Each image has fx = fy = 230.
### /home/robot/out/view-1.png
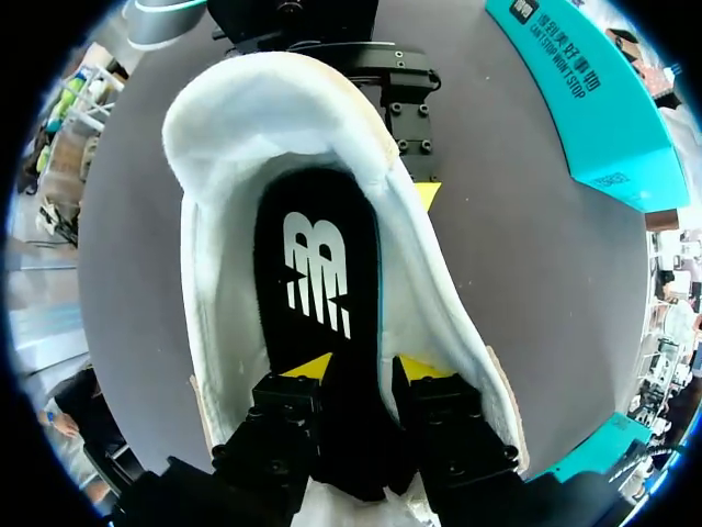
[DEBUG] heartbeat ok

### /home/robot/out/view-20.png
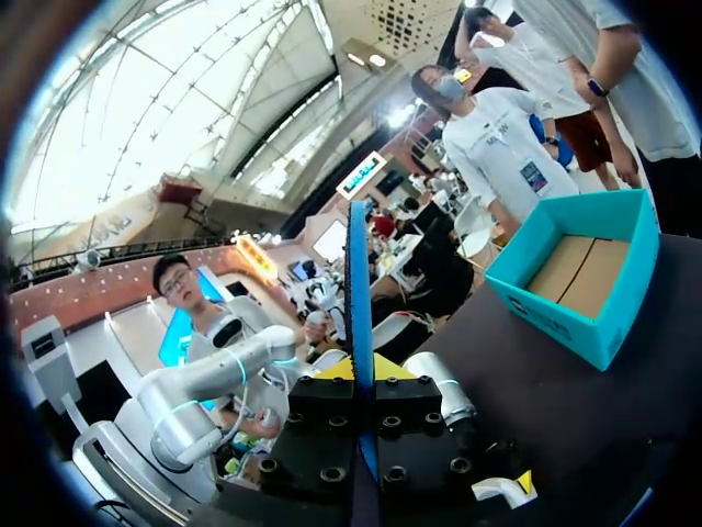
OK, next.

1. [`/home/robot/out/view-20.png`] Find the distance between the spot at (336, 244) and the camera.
It's 716.9cm away.
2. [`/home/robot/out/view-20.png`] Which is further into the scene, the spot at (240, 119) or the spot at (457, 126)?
Probably the spot at (240, 119).
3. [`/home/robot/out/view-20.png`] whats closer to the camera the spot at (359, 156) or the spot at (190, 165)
It's the spot at (190, 165).
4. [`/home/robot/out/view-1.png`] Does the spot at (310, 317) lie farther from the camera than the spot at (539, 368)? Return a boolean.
false
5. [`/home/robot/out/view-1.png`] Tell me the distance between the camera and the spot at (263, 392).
Approximately 6.9cm.
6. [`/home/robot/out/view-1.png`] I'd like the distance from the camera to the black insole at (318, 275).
10.7cm, roughly.
